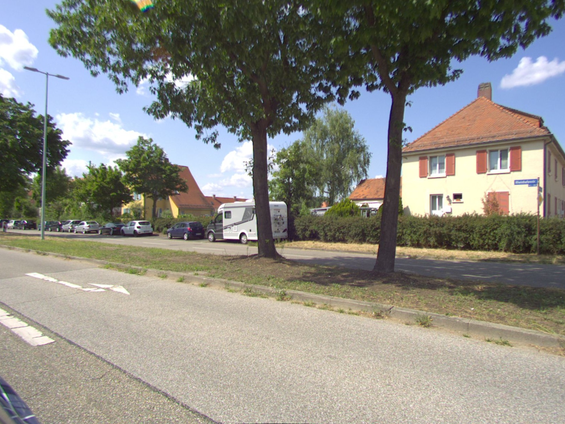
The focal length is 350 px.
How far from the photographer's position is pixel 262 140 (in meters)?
10.4

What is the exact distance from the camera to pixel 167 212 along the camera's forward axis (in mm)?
53629

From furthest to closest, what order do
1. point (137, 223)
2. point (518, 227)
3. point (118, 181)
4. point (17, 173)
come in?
point (118, 181) → point (137, 223) → point (17, 173) → point (518, 227)

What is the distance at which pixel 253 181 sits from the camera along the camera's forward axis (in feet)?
34.4

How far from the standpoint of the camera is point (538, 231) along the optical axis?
14528mm

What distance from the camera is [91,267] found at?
10.7 metres

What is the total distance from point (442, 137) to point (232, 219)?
52.4 ft

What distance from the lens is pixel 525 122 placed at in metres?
22.1

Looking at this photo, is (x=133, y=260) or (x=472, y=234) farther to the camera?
(x=472, y=234)

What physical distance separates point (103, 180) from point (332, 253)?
36.7m

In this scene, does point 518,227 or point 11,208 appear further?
point 11,208

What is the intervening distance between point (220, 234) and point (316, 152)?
14.9 meters

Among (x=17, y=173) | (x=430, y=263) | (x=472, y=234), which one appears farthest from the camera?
(x=17, y=173)

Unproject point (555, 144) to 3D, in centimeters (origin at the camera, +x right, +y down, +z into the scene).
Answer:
(1763, -423, 2289)

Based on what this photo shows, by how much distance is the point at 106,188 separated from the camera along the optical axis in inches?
1716

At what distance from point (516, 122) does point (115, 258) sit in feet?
79.1

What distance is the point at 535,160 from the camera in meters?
21.1

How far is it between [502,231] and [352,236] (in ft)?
25.3

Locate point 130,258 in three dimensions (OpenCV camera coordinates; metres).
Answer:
(-4.98, 1.49, 11.46)

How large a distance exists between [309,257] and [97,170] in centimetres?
4168

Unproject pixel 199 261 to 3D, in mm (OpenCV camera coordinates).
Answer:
(-2469, 1444, 10445)

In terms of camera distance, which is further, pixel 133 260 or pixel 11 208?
pixel 11 208

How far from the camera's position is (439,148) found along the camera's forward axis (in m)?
24.4
